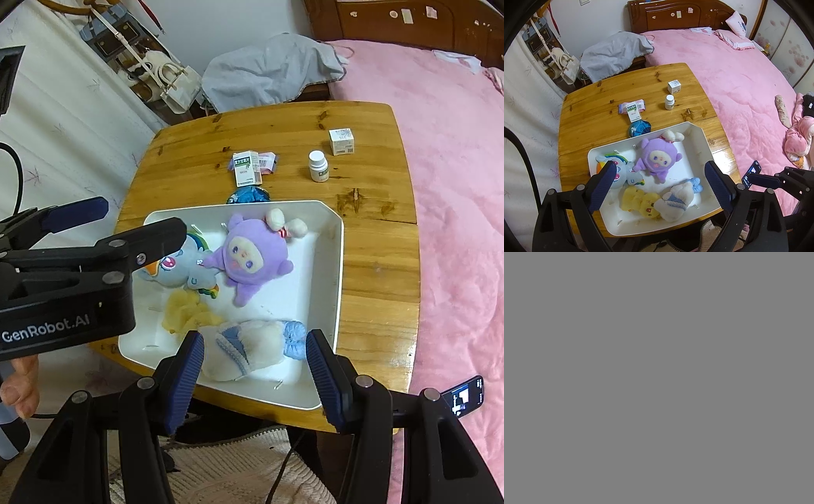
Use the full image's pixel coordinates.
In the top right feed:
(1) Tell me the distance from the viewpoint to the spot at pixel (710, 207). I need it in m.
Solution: 0.236 m.
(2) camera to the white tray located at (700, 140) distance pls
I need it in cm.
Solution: 31.1 cm.
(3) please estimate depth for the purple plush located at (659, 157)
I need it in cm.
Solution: 28.5 cm.
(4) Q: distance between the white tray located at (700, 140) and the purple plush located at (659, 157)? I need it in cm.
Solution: 12.1 cm.
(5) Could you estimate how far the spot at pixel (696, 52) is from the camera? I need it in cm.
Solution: 74.1 cm.
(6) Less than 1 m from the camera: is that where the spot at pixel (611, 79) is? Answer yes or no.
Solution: Yes.
